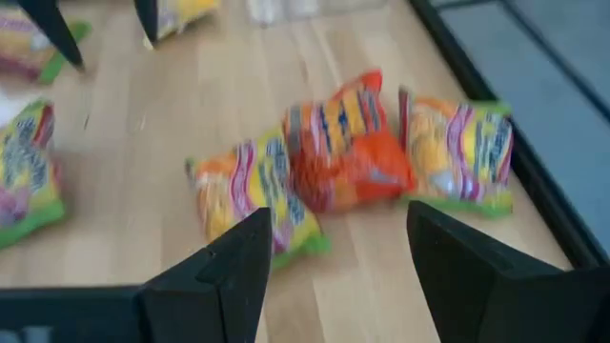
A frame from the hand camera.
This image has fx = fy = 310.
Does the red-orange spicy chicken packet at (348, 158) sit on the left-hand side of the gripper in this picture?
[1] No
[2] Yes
1
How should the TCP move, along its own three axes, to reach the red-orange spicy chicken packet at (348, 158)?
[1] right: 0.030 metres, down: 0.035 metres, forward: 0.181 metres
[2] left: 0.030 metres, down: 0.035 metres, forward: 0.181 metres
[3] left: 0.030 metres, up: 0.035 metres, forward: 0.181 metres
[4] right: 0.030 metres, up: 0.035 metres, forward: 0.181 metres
1
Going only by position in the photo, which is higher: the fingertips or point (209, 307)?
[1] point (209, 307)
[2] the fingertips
2
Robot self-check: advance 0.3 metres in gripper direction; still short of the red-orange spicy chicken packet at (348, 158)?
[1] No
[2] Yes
1
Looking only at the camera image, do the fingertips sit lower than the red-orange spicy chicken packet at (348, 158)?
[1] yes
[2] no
1
